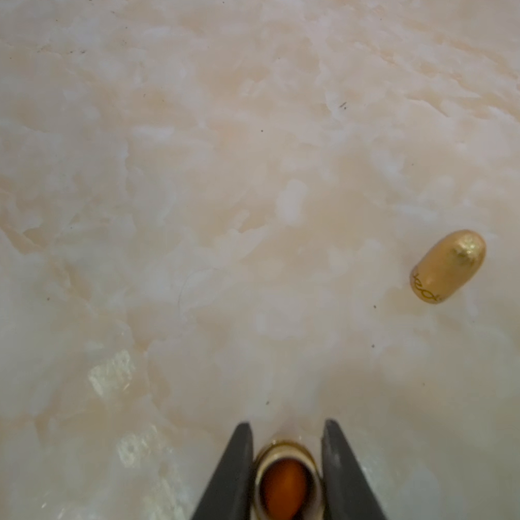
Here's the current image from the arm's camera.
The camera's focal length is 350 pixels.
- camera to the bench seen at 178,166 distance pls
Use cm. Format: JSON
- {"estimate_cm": 18.3}
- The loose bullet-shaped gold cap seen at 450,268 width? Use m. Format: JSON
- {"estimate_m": 0.018}
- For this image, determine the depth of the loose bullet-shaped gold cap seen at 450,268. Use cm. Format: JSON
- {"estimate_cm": 13.4}
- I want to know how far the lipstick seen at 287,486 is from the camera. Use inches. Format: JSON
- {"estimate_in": 3.4}
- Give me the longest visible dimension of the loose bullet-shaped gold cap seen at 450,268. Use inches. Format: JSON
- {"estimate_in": 1.5}
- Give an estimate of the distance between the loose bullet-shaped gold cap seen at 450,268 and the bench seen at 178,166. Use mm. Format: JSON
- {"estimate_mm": 139}
